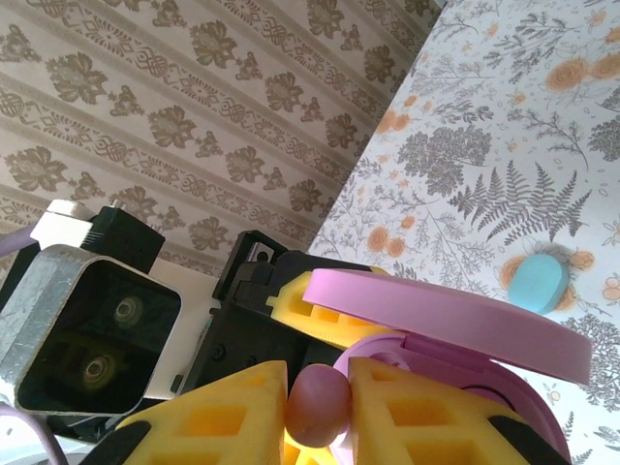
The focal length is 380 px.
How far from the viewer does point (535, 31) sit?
480mm

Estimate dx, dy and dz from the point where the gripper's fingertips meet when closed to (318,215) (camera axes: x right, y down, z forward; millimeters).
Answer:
(10, -69, 678)

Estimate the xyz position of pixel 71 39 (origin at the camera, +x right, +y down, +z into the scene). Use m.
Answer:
(-0.321, -0.256, 0.497)

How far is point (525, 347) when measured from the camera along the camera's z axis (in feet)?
0.23

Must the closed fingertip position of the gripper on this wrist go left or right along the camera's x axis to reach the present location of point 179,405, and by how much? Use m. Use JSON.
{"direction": "left", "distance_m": 0.026}

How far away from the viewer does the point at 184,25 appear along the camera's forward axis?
548mm

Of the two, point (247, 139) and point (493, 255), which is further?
point (247, 139)

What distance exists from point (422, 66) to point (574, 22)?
0.23m

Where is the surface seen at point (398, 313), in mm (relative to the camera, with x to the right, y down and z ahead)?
(18, 17, 79)

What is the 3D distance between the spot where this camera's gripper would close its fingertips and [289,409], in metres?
0.01

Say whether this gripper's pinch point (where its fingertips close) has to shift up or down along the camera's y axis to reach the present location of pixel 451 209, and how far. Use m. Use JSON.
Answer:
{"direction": "up", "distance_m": 0.064}

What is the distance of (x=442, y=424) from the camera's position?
68mm

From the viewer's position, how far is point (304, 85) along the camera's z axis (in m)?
0.66

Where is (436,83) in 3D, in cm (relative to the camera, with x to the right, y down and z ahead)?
(19.4, -23.2, 58.9)

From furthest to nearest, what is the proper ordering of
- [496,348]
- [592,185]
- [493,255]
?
[493,255] > [592,185] > [496,348]

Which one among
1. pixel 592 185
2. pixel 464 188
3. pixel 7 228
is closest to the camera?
pixel 592 185

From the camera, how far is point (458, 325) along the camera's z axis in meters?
0.07

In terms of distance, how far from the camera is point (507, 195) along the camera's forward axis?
433mm

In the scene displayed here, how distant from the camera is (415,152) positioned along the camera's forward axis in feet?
1.88

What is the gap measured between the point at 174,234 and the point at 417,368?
62.7 cm

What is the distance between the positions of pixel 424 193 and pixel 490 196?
3.88 inches

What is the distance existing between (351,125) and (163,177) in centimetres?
35.7

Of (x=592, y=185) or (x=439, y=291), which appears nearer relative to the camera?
(x=439, y=291)

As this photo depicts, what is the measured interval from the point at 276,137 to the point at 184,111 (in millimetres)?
160

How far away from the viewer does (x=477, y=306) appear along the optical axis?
72 mm

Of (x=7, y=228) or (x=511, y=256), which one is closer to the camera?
(x=511, y=256)
